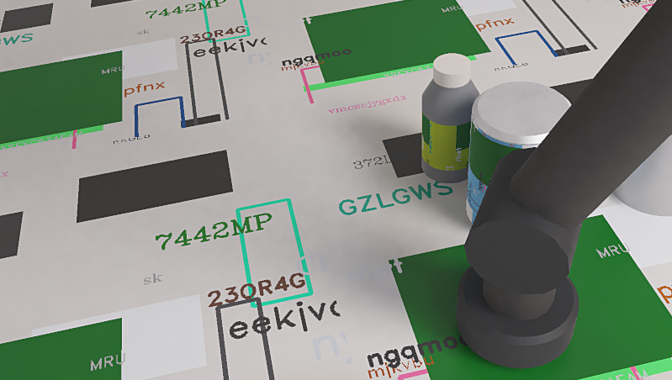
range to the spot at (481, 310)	0.504 m.
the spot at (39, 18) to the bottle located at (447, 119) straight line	0.585 m.
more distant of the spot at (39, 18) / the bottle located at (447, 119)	The spot at (39, 18).
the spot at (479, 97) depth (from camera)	0.555 m.
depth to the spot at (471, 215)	0.601 m.
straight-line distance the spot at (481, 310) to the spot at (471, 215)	0.116 m.
